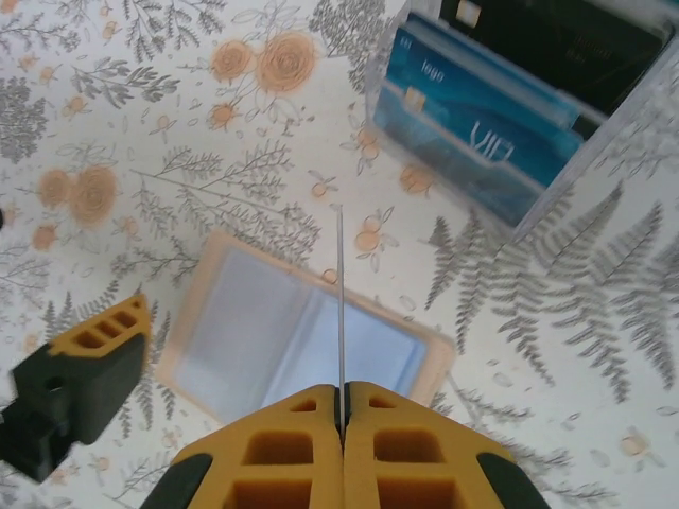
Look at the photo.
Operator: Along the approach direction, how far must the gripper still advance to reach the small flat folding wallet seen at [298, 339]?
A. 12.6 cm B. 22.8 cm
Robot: A
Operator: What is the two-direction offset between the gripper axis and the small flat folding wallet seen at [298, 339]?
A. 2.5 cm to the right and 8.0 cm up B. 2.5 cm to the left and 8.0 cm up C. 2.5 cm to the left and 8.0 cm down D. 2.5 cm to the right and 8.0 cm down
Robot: C
